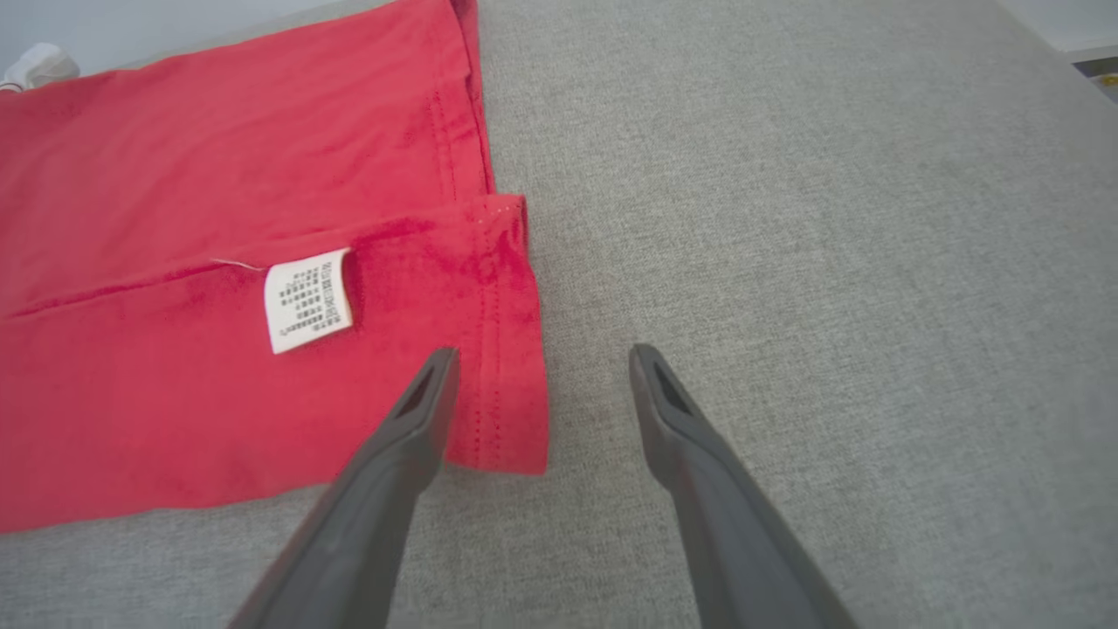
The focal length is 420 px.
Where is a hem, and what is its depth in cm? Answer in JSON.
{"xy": [489, 289], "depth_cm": 14.1}
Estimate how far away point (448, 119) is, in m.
0.173
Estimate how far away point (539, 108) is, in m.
0.177
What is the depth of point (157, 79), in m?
0.212
